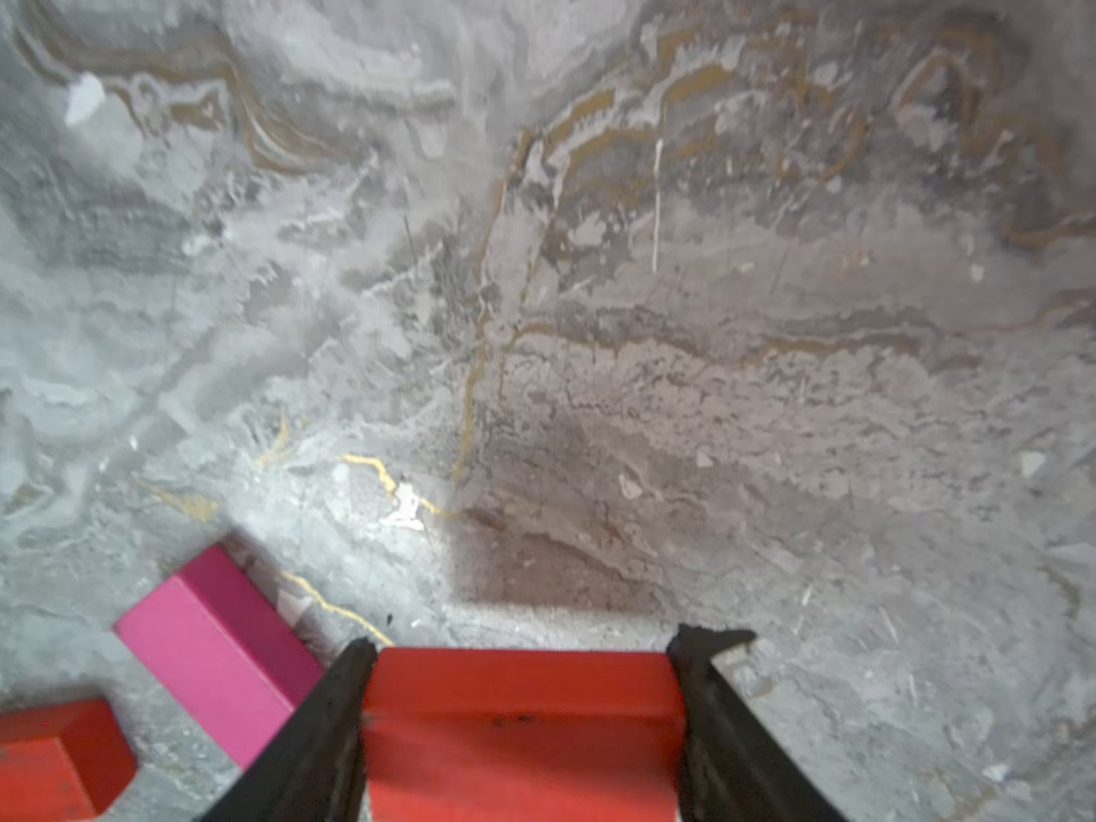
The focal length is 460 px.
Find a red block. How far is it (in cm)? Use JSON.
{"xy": [497, 734], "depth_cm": 8.0}
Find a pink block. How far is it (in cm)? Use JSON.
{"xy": [205, 631], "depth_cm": 11.8}
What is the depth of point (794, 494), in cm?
11.6
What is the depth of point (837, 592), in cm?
12.1
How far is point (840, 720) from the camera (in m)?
0.129
